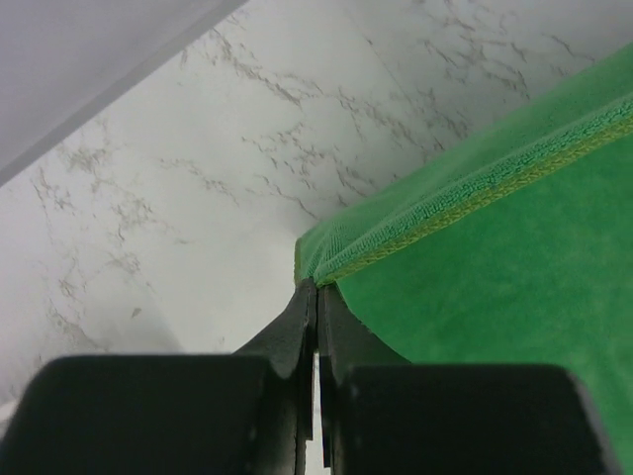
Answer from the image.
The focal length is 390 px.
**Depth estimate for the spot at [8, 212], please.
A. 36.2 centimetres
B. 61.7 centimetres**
A.

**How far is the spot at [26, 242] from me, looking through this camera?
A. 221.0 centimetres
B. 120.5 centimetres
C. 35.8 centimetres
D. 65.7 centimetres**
C.

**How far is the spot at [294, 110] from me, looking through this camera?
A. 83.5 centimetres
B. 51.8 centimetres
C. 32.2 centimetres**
C.

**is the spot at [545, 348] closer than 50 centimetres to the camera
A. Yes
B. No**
A.

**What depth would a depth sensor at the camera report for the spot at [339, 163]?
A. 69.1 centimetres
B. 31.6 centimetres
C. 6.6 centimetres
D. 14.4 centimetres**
B.

